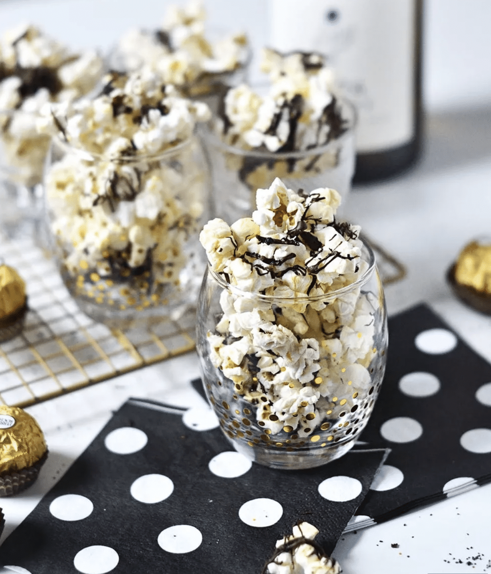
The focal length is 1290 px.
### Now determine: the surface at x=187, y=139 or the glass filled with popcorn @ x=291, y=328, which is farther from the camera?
the surface at x=187, y=139

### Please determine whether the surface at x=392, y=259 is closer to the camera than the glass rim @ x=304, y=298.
no

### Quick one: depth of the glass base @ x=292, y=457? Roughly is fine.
approximately 57 cm

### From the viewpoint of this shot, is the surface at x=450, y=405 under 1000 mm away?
yes

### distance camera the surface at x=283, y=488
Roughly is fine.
approximately 57 cm

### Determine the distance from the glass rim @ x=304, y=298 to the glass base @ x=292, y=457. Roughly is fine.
approximately 8 cm

